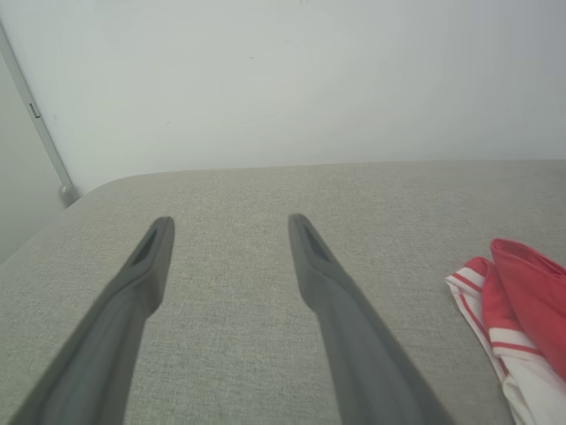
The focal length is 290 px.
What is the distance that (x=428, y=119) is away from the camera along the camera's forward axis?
0.626 m

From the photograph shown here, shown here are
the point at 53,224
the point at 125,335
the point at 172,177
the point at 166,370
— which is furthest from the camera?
the point at 172,177

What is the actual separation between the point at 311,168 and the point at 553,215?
0.952 ft

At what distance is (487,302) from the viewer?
0.220 meters

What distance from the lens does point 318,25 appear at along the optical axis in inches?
21.17

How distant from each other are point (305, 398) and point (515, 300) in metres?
0.150

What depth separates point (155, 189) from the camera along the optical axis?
0.442 m

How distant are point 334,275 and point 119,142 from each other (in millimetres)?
771

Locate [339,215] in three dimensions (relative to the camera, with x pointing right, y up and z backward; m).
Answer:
(0.064, -0.003, -0.344)

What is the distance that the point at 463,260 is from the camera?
278mm

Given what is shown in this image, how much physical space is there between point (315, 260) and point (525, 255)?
197 mm

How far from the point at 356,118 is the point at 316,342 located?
524 millimetres

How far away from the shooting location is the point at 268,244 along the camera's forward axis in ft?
1.004

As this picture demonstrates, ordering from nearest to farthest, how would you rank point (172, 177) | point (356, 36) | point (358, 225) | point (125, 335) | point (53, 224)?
1. point (125, 335)
2. point (358, 225)
3. point (53, 224)
4. point (172, 177)
5. point (356, 36)

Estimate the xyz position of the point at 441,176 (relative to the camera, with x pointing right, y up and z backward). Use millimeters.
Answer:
(216, 50, -421)

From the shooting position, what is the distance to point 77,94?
62.0 centimetres

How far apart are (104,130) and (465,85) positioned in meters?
0.807

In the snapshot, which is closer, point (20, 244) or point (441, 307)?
point (441, 307)

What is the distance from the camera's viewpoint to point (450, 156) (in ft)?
2.187

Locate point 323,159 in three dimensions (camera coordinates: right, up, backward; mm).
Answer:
(93, 125, -683)

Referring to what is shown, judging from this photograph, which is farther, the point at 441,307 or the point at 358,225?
the point at 358,225

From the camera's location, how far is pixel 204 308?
0.241m

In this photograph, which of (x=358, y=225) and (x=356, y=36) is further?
(x=356, y=36)
